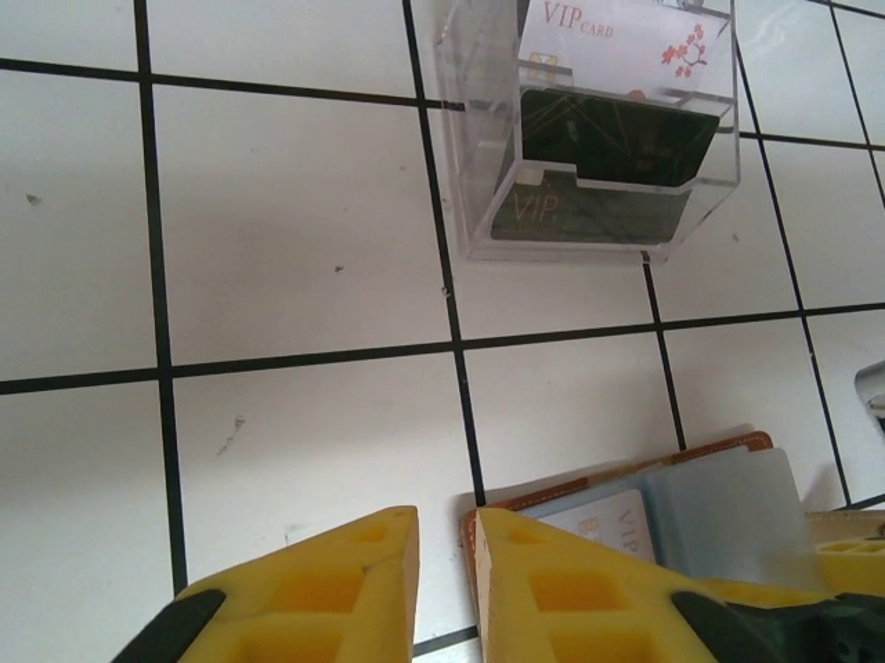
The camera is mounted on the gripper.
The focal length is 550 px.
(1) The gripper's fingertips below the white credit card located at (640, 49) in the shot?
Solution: Yes.
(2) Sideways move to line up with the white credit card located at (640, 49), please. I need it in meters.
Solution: Around 0.074 meters to the right.
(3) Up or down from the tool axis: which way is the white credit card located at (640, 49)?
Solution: The gripper should go up.
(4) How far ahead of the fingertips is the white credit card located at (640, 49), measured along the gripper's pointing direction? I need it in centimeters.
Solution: 16.4 centimeters more.
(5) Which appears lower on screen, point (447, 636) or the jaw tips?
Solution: In the camera image, point (447, 636) appears lower than the jaw tips.
